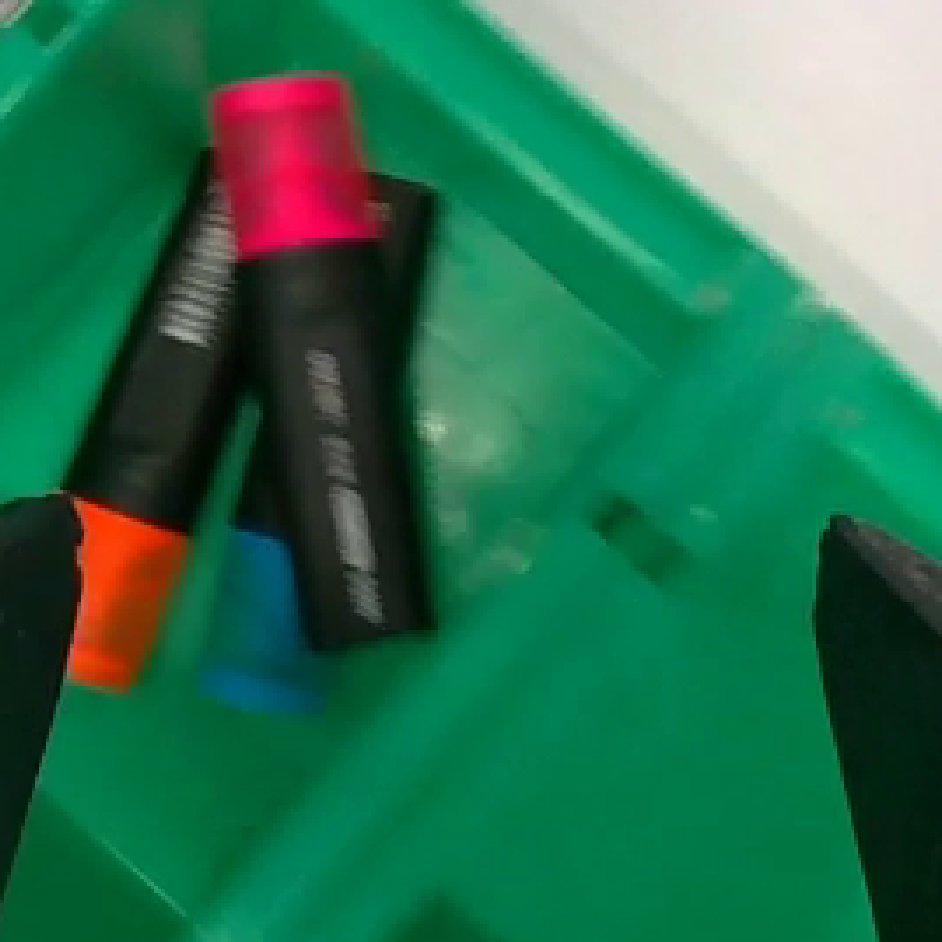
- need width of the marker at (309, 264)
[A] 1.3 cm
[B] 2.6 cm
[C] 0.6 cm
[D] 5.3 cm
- B
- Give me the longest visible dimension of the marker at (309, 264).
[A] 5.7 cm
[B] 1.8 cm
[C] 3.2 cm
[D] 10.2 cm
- D
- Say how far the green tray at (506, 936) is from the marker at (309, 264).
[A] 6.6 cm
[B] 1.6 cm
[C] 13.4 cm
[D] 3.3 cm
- C
